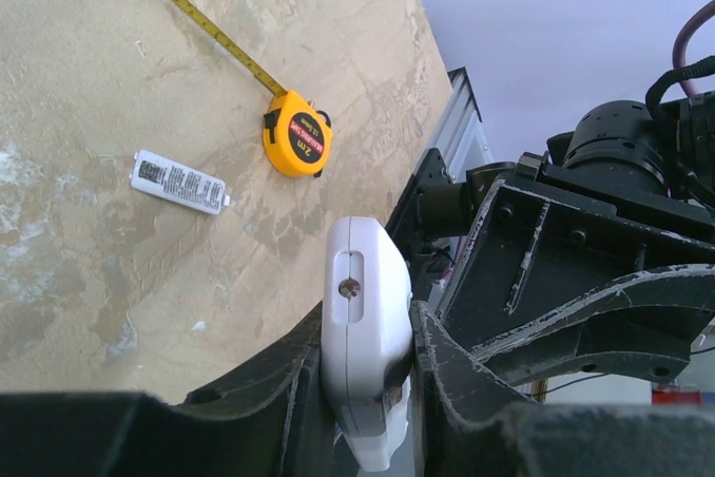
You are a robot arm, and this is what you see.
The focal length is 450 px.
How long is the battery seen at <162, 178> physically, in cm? 6.0 cm
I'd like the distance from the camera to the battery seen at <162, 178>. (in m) 0.266 m
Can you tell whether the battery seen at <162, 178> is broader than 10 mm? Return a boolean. True
